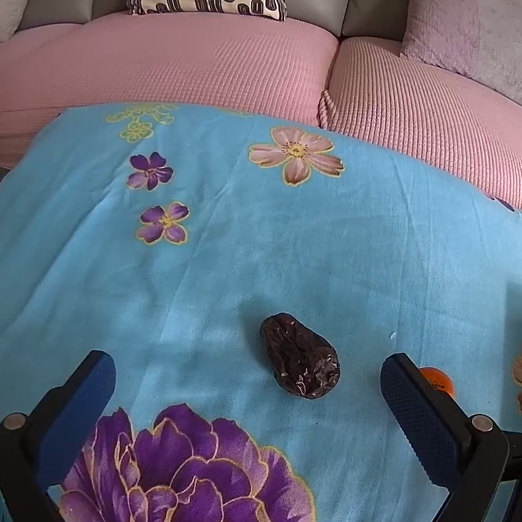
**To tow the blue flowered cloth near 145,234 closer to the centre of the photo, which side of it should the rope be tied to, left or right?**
right

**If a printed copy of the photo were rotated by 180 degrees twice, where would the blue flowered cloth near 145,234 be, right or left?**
left

